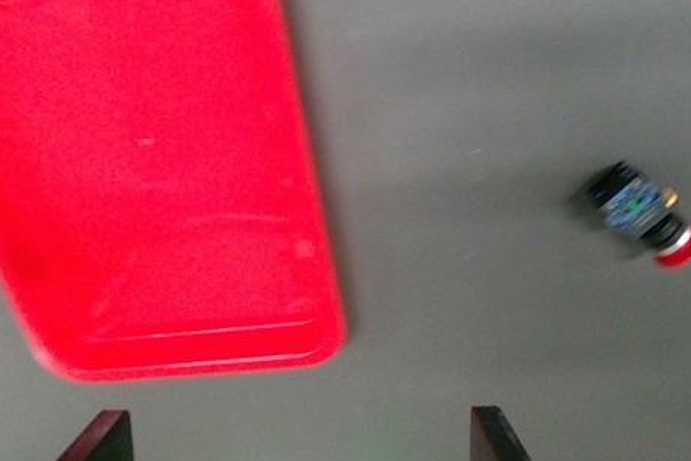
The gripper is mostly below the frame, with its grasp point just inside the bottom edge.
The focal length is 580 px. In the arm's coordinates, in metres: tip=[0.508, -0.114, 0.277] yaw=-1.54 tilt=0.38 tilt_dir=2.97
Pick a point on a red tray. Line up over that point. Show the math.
Red tray: pixel (99, 93)
Going straight down, the gripper lands at: (354, 142)
Offset right in the image ≈ -0.180 m
Offset up in the image ≈ 0.037 m
Image right, in the arm's axes = (cos(yaw), sin(yaw)) = (cos(-1.54), sin(-1.54)) = (0.031, -1.000)
Image up, in the arm's axes = (-sin(yaw), cos(yaw)) = (1.000, 0.031)
Move = offset right · image right + offset up · image up = -0.180 · (0.031, -1.000) + 0.037 · (1.000, 0.031) = (0.031, 0.181) m
New position = tip + move = (0.508, -0.114) + (0.031, 0.181) = (0.539, 0.067) m
Length of the move = √(0.031² + 0.181²) = 0.184 m
Lined up to begin with (within 0.02 m)? 0.184 ≥ 0.02, so no
